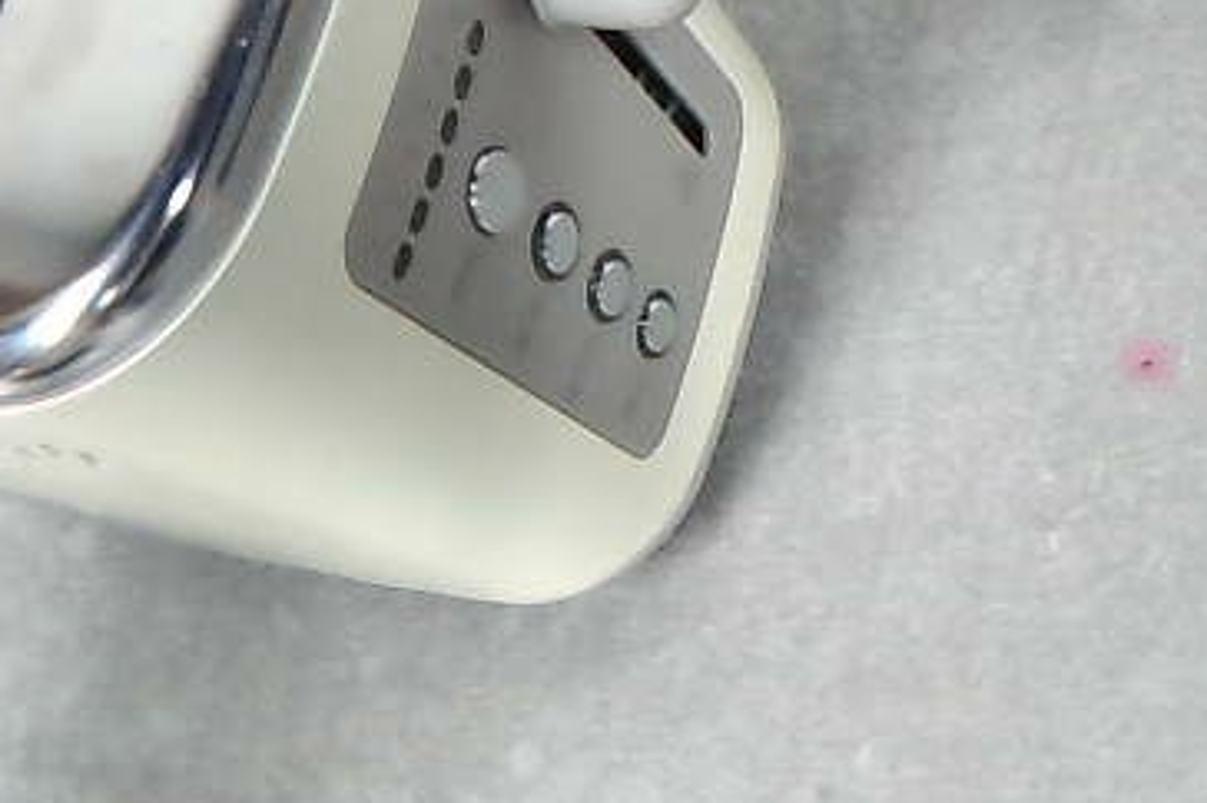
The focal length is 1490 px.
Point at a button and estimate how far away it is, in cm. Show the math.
Location: (495, 194)
Endpoints: (499, 147), (499, 233)
Size in the image = 233 − 147 = 86 px
Physical size ≈ 1.4 cm
Depth = focal length × physical size ÷ size in the image = 1490 × 1.4 ÷ 86 = 24.3 cm
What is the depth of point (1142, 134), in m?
0.35
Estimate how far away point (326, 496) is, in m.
0.27
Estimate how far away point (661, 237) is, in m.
0.30
